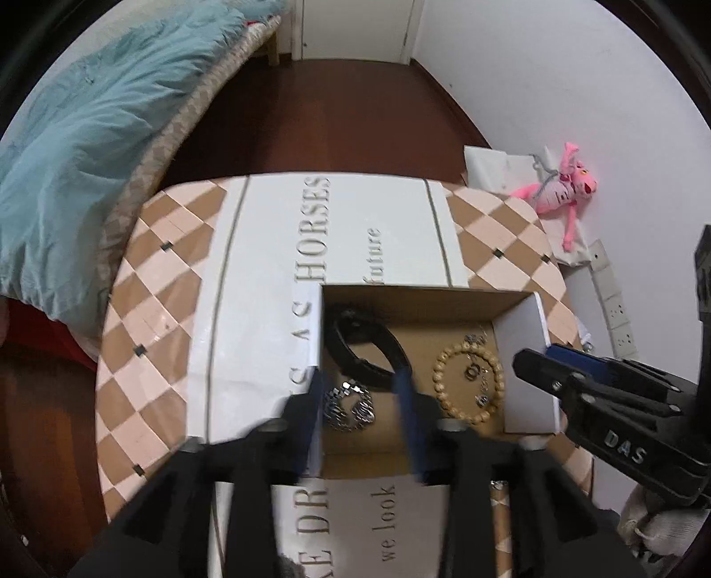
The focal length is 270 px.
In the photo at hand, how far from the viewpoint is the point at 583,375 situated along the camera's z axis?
0.100 m

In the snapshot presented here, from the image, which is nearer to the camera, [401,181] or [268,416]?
[268,416]

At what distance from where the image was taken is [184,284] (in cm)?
23.3

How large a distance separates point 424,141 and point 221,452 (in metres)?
1.325

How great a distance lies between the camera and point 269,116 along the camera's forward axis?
3.446 ft

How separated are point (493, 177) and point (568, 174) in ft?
0.826

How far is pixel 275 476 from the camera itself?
0.066 meters

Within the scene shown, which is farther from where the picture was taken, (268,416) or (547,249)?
(547,249)

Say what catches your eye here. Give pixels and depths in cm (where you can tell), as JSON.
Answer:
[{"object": "open cardboard box", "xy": [520, 327], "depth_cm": 20.7}, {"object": "table", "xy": [151, 311], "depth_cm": 21.8}, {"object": "wooden bead bracelet", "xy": [445, 391]}, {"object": "silver chain", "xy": [349, 407]}, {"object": "black band", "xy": [369, 351]}]

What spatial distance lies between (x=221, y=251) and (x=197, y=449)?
22.9 centimetres

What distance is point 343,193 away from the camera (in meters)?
0.296

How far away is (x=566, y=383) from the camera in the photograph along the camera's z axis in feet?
0.340

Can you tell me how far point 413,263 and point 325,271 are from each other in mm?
89

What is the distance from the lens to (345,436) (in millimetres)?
200

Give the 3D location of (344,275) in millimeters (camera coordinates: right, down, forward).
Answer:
(-12, -26, 256)

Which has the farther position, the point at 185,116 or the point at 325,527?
the point at 185,116

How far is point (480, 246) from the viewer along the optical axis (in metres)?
0.290

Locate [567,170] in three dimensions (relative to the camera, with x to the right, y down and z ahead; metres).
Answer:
(0.608, -0.384, 0.545)
